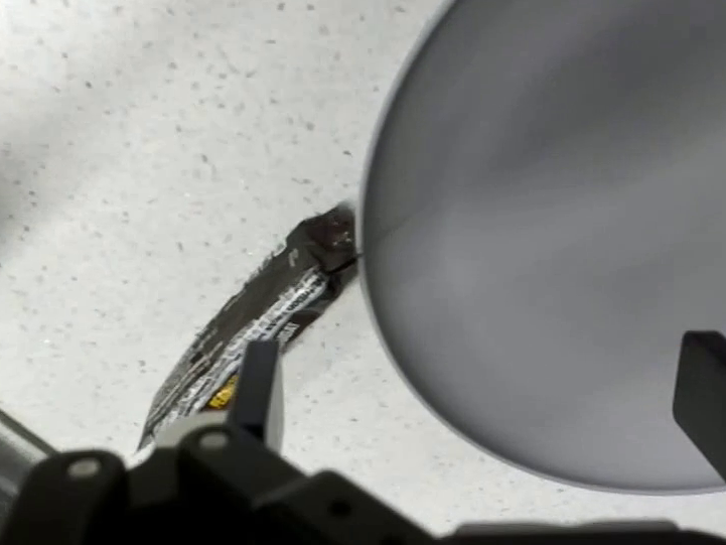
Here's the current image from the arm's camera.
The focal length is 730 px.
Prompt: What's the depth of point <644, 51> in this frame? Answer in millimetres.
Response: ~246 millimetres

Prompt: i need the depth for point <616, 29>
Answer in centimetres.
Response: ~24.2 centimetres

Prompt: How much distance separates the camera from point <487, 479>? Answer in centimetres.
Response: ~35.6 centimetres

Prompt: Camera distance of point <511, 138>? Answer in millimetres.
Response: ~262 millimetres

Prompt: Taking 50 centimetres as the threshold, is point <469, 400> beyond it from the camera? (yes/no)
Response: no

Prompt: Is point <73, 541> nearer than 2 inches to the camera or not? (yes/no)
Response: no

